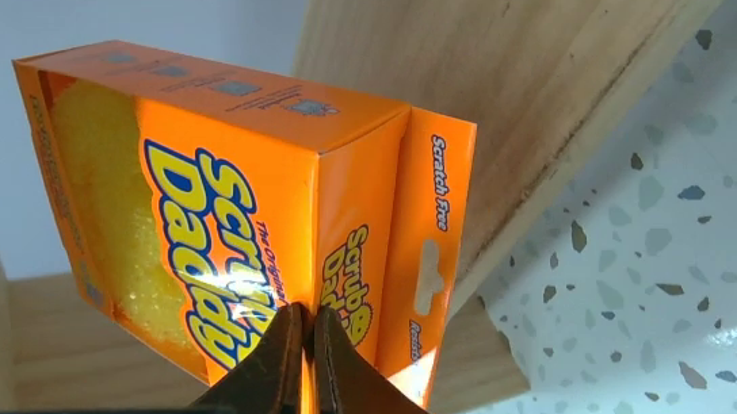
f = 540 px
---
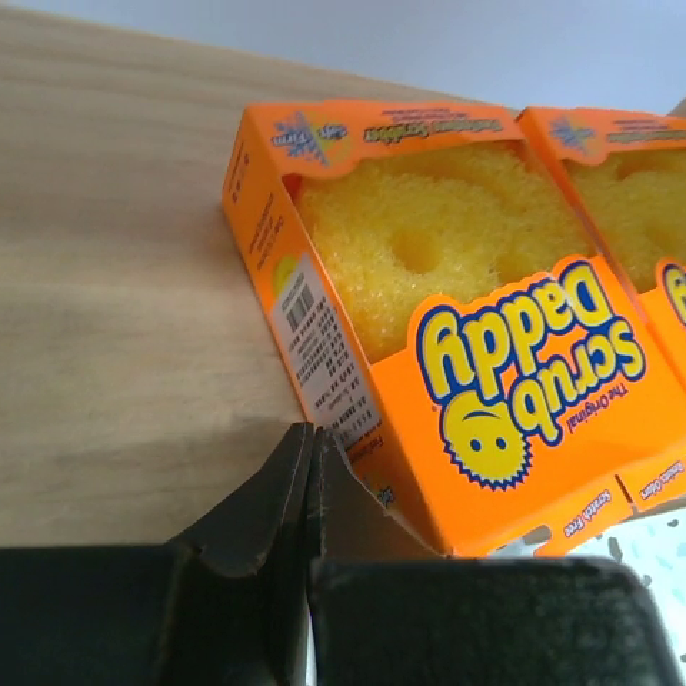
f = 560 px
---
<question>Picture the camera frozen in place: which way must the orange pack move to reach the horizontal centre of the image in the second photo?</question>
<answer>left</answer>
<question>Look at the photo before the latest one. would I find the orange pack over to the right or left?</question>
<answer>left</answer>
